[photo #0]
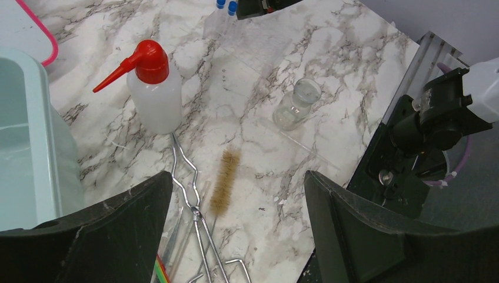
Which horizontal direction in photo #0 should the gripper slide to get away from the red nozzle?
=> right
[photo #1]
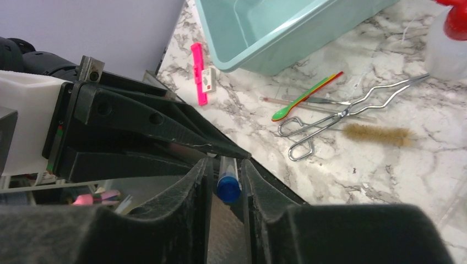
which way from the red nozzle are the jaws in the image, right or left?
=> left
